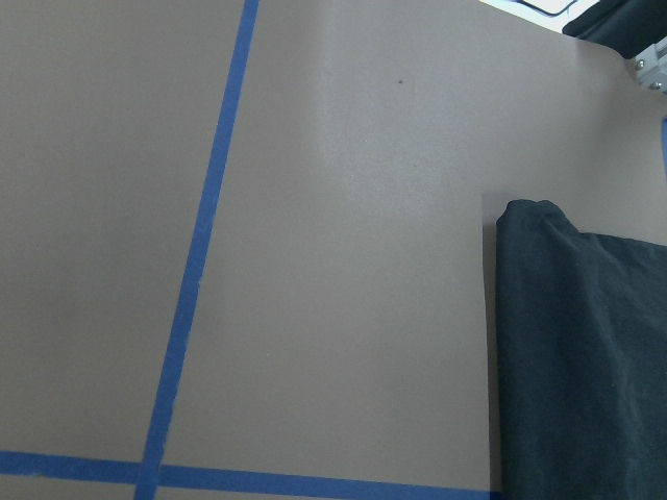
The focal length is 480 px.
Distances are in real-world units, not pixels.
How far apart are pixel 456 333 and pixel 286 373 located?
0.390ft

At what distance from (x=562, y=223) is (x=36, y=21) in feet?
1.223

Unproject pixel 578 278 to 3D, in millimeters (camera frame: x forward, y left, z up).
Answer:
(345, -174, -18)

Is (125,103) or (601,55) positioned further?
(601,55)

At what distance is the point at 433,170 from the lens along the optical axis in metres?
0.356

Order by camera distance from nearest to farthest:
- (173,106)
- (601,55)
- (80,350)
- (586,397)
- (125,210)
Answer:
(80,350) → (125,210) → (173,106) → (586,397) → (601,55)

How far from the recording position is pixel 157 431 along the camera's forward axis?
0.804 ft

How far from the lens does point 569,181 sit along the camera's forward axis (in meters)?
0.400

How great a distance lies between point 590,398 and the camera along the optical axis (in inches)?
12.73

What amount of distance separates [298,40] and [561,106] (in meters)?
0.238

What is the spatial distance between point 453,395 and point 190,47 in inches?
11.14

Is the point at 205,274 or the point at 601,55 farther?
the point at 601,55

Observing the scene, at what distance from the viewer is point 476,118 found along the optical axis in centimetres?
38.6

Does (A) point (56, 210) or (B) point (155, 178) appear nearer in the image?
(A) point (56, 210)

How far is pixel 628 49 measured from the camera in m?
0.477

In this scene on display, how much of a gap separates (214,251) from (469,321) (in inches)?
6.84

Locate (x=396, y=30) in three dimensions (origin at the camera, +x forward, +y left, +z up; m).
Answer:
(0.386, -0.050, 0.177)

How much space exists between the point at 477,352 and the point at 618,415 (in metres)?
0.103

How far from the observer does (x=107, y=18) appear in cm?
30.6

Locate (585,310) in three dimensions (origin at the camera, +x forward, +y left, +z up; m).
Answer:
(0.339, -0.176, -0.041)

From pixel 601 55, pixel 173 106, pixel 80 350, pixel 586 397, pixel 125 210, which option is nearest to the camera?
pixel 80 350

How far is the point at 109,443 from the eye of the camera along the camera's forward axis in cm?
23.7

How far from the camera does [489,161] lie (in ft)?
1.237
